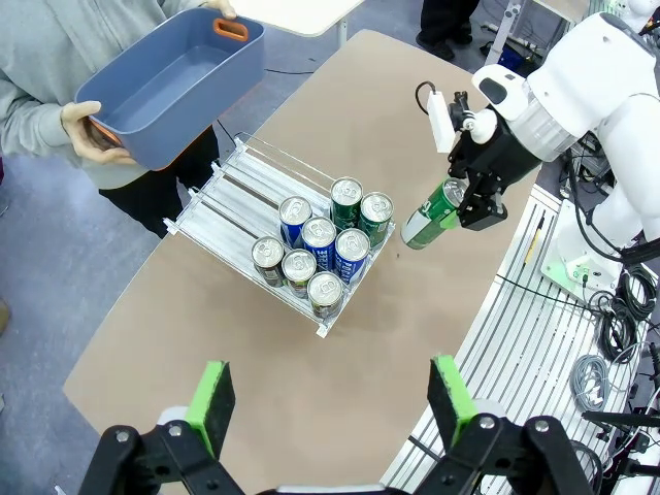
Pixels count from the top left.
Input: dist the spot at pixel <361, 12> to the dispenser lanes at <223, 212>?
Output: approximately 229.2 centimetres
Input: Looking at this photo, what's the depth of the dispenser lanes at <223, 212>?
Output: approximately 71.4 centimetres
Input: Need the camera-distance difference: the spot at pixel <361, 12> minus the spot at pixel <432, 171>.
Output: approximately 152.2 centimetres
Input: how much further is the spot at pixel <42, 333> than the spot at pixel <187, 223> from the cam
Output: approximately 75.3 centimetres
